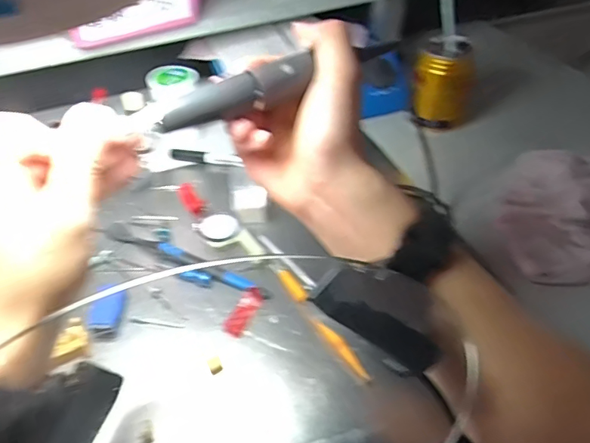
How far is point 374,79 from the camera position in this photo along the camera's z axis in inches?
24.12

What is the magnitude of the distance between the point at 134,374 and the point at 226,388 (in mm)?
72

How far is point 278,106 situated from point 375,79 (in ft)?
1.026

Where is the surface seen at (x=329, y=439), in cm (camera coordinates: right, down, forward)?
(2.2, 14.7, 32.4)

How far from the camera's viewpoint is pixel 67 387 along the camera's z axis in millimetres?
246

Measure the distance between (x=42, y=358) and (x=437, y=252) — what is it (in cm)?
22.2

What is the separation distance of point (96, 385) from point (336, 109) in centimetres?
21.3

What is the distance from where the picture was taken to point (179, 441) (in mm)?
316

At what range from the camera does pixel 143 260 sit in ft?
1.444

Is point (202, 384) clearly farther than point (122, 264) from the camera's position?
No

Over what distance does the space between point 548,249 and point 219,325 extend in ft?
0.950

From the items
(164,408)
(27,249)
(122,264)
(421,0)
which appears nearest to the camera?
(27,249)

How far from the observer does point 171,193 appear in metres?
0.513

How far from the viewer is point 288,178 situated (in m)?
0.304

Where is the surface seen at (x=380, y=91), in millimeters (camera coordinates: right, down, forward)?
(101, -160, 612)

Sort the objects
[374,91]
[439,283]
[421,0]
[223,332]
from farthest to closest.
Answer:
1. [421,0]
2. [374,91]
3. [223,332]
4. [439,283]

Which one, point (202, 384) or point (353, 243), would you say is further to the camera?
point (202, 384)

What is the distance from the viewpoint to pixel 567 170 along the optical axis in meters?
0.483

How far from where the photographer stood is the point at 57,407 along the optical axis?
0.786 feet

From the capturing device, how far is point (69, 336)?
35.0 cm

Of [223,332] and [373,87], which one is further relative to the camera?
[373,87]

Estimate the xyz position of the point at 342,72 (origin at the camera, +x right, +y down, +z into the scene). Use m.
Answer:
(0.026, -0.088, 0.289)

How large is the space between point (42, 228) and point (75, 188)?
0.086 ft
